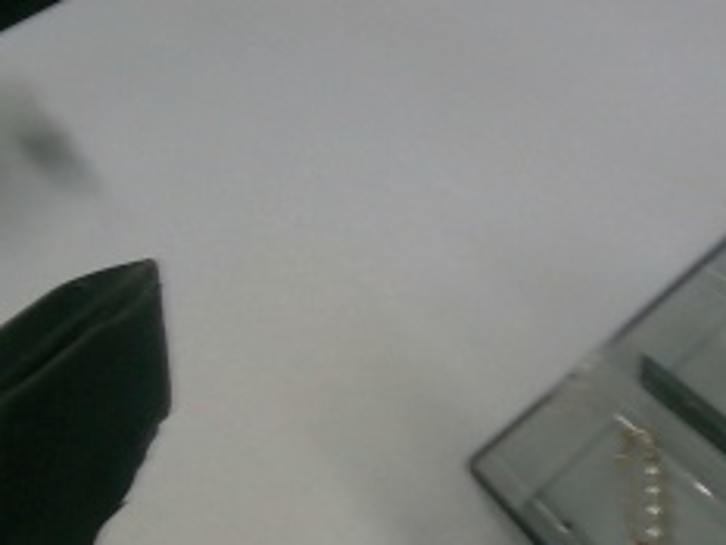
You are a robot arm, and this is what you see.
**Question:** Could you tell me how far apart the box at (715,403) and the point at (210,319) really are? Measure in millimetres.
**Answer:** 187

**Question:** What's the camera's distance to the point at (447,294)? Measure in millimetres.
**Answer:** 252

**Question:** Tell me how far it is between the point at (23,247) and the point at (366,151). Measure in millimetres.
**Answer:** 171

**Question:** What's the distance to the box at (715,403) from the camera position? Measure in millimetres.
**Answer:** 196

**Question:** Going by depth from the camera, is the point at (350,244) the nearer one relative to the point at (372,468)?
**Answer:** Nope

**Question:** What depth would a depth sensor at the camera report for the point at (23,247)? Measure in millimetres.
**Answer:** 339

